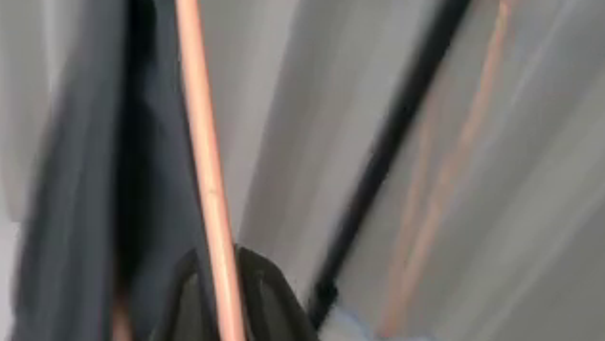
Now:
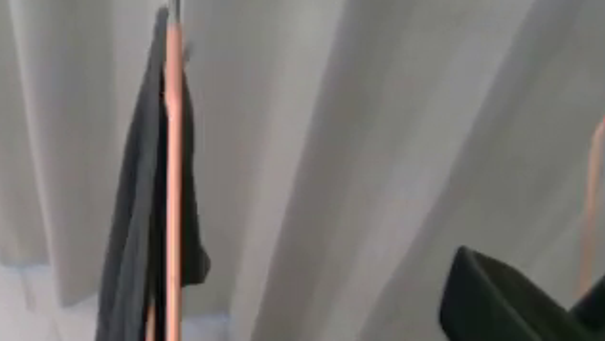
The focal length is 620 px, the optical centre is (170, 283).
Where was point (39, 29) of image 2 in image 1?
[68, 4]
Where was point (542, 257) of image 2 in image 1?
[456, 189]
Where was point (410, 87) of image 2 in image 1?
[355, 51]
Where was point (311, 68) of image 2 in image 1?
[281, 35]
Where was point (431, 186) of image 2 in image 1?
[371, 130]
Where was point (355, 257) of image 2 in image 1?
[314, 197]
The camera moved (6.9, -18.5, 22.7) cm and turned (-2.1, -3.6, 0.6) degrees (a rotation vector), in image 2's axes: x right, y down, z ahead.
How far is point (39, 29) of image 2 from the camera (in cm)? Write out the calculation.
In image 1: (68, 4)
Lens distortion: small
Without the rotation = (68, 4) rotated by (2.1, 3.6, -0.6) degrees = (103, -20)
Shift in x = 103 - 39 = 64 px
Pixels from centre = 103 - 170 = -67 px
Depth = (focal length * move right - pixels from centre * move ahead) / shift = (620 * 6.9 - (-67) * 22.7) / 64 = (4278 - (-1520.9)) / 64 = 5798.9 / 64 = 90.6 cm
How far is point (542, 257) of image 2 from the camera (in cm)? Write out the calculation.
In image 1: (456, 189)
Lens distortion: small
Without the rotation = (456, 189) rotated by (2.1, 3.6, -0.6) degrees = (506, 159)
Shift in y = 159 - 257 = -98 px
Pixels from centre = 159 - 283 = -124 px
Depth = (focal length * move down - pixels from centre * move ahead) / shift = (620 * (-18.5) - (-124) * 22.7) / (-98) = (-11470 - (-2814.8)) / (-98) = -8655.2 / (-98) = 88.3 cm
